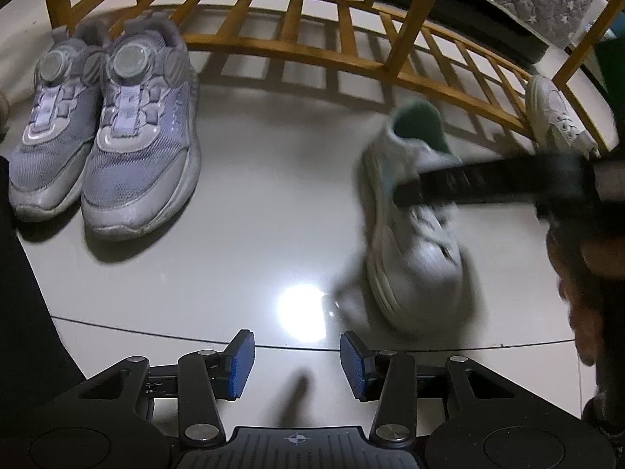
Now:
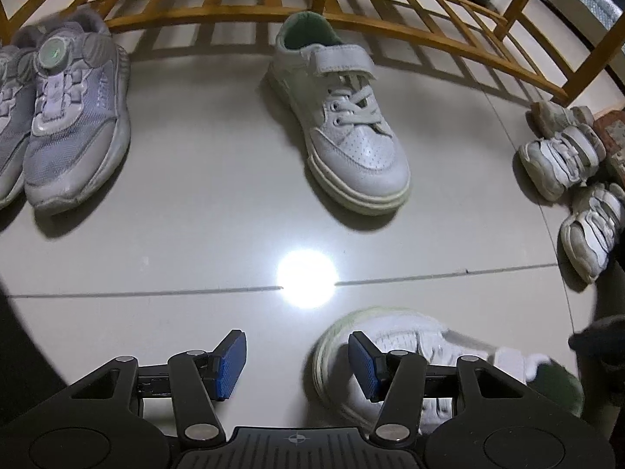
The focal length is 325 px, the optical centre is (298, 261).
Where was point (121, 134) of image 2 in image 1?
[192, 166]
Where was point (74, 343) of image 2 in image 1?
hidden
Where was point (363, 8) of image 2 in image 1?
[426, 64]
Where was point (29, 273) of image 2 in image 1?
[74, 295]
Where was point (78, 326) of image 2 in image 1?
hidden
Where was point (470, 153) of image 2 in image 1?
[513, 230]
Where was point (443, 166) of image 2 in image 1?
[490, 243]
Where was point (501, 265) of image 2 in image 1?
[529, 340]
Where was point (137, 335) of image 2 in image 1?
hidden
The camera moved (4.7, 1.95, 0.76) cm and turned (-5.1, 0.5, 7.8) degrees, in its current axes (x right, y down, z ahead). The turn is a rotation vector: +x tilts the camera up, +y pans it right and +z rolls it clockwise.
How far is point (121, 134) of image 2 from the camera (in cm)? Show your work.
In image 1: (192, 166)
Lens distortion: too large to triangulate
Estimated depth ~ 21.3 cm
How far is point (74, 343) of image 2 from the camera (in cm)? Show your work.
In image 1: hidden, so can't triangulate
Estimated depth ~ 17.4 cm
